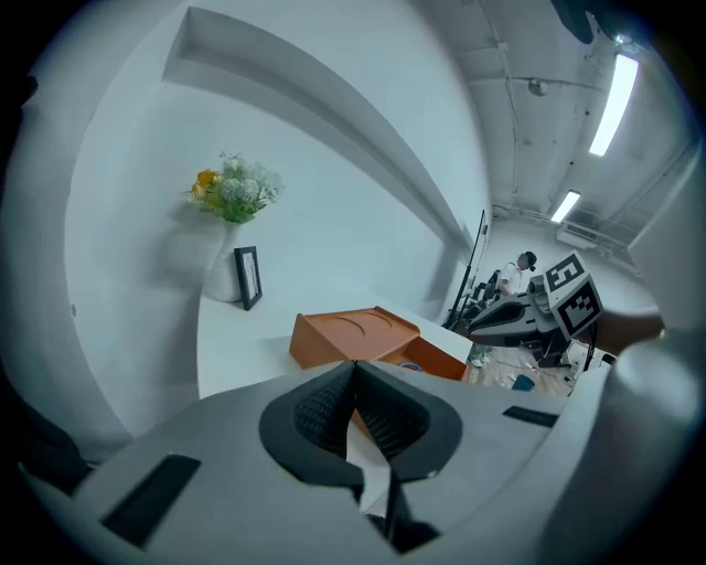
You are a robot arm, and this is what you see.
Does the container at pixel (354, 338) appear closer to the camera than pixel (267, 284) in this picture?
Yes
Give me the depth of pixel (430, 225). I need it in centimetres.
Maybe 158.5 cm.
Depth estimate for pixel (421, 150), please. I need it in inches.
About 32.5 in.
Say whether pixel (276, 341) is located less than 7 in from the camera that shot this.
No
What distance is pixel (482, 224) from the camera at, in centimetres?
About 175.8 cm.
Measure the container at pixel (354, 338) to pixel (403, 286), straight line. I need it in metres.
Somewhere around 1.278 m.
